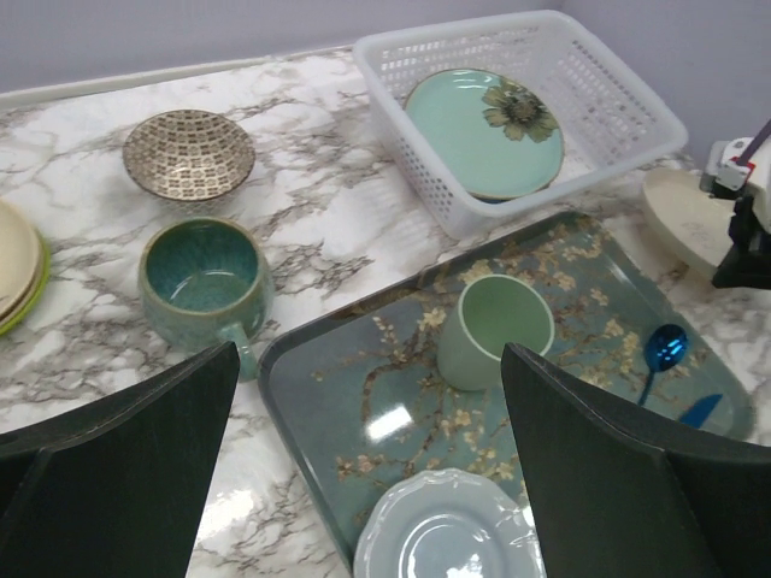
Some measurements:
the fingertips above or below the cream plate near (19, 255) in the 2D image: below
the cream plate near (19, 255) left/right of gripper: left
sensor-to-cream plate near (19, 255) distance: 40.1 centimeters
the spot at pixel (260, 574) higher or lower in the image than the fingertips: lower
